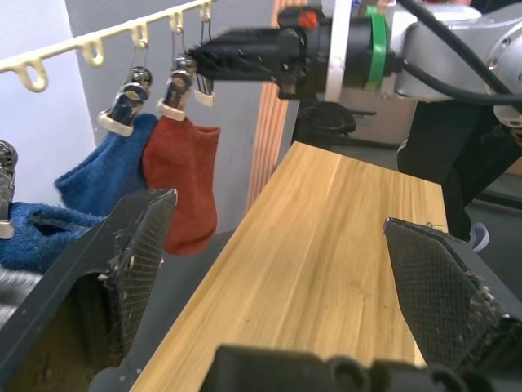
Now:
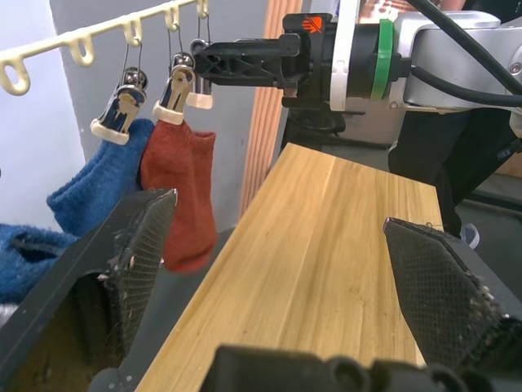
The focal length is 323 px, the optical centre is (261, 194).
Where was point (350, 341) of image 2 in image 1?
[349, 332]
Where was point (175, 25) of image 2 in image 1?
[179, 29]
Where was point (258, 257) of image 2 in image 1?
[261, 250]
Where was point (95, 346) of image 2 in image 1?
on the gripper
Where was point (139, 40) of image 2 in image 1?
[145, 42]
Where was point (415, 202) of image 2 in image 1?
[420, 201]
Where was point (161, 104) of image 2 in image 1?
[164, 102]
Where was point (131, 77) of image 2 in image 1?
[138, 74]
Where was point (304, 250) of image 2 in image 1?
[307, 244]
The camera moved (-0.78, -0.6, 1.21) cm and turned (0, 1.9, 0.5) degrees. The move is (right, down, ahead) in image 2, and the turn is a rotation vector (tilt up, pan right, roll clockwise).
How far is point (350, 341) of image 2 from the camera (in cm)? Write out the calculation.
Match in image 1: (349, 332)
Lens distortion: small
With the camera's turn undone = (349, 332) rotated by (0, -1.9, -0.5) degrees = (339, 330)
Disparity in x = 339 − 350 = -11 px
Pixels from centre = 339 − 261 = 78 px
Depth = (focal length × move right − pixels from centre × move ahead) ÷ disparity = (323 × (-0.78) − 78 × 1.21) ÷ (-11) = (-251.94 − 94.38) ÷ (-11) = -346.32 ÷ (-11) = 31.5 cm
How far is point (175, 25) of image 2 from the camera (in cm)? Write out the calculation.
Match in image 1: (179, 29)
Lens distortion: small
With the camera's turn undone = (179, 29) rotated by (0, -1.9, -0.5) degrees = (166, 28)
Disparity in x = 166 − 175 = -9 px, too small to triangulate
Estimated depth ≈ 18.0 cm
